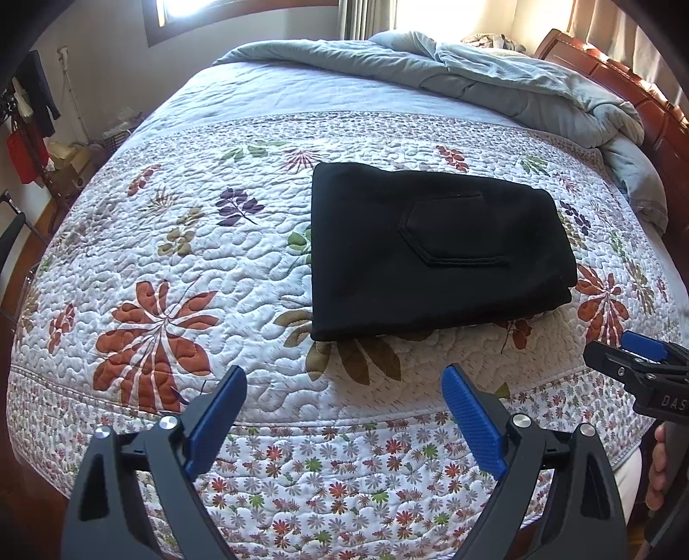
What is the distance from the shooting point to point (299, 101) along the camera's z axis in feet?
1.920

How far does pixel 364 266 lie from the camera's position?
0.770 ft

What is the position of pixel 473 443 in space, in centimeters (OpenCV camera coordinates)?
(4.9, 5.7, 8.0)

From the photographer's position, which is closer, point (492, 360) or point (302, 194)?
point (492, 360)

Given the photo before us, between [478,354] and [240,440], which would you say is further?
[478,354]

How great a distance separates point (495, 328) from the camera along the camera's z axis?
0.811 ft

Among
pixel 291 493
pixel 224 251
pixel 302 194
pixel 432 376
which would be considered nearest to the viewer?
pixel 291 493

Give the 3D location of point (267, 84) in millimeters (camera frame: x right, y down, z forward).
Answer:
(-267, -727, 678)

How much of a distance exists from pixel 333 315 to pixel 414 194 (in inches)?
6.43

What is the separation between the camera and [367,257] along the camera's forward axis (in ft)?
0.785

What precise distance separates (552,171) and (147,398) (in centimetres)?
82.6

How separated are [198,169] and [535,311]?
531 millimetres

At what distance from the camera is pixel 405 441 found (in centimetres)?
19.8

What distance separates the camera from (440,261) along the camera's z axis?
0.235 m

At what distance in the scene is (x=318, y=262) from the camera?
0.235 metres

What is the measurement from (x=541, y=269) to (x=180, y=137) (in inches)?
29.21

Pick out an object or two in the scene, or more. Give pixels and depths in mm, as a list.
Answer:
- bed (142, 276): 255 mm
- black pants (435, 254): 240 mm

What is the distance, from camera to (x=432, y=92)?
0.667m
